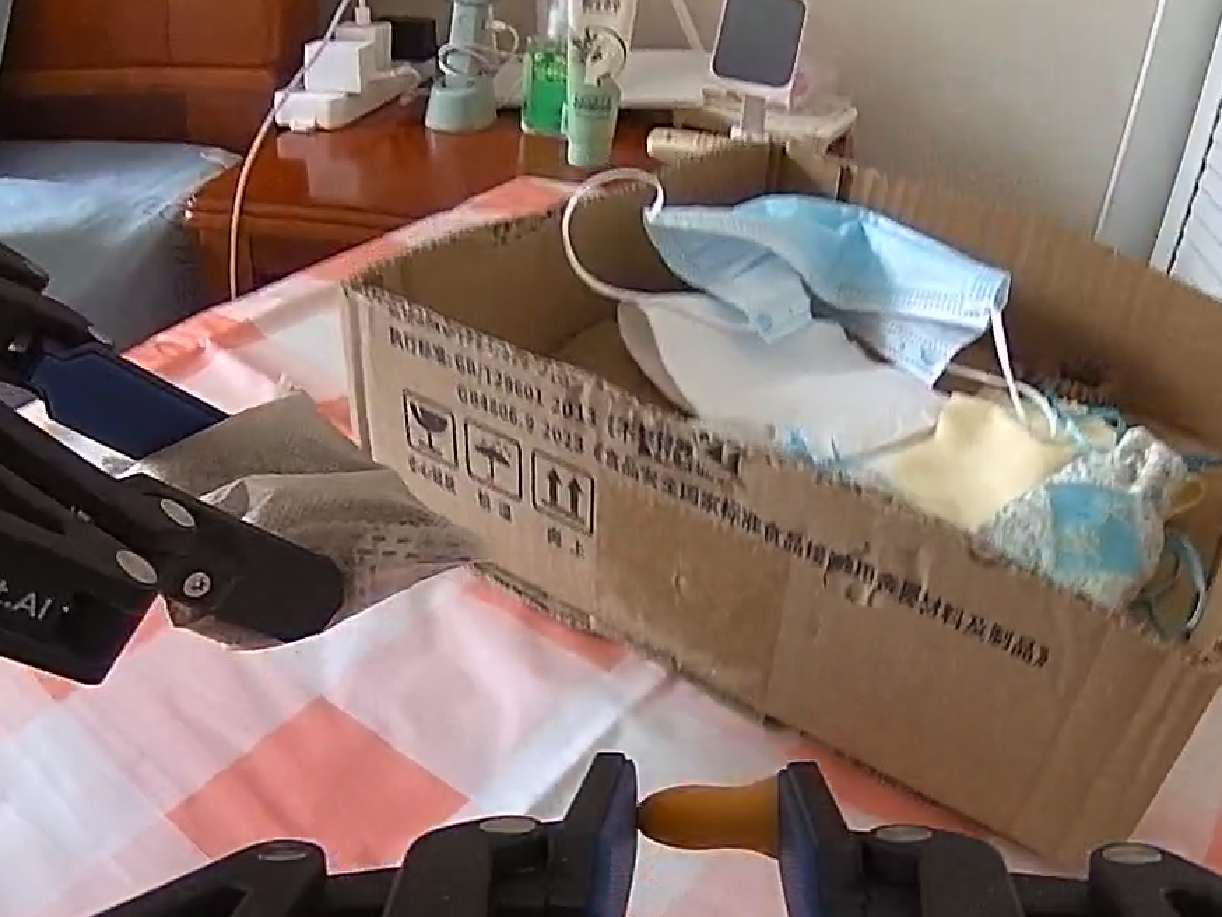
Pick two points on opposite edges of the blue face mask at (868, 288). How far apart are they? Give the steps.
Real span: about 13.2 cm
Endpoints: (645, 227), (993, 322)
Span in the image = sqrt((993 - 645)^2 + (322 - 227)^2) = 361 px
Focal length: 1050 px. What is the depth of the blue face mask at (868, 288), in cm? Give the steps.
Distance from the camera = focal length * real span / span in the image = 1050 * 13.2 / 361 = 38.4 cm
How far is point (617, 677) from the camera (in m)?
0.280
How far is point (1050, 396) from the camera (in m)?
0.372
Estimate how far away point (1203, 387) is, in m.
0.396
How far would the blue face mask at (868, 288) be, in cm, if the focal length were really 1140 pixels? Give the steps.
Distance from the camera = focal length * real span / span in the image = 1140 * 13.2 / 361 = 41.7 cm
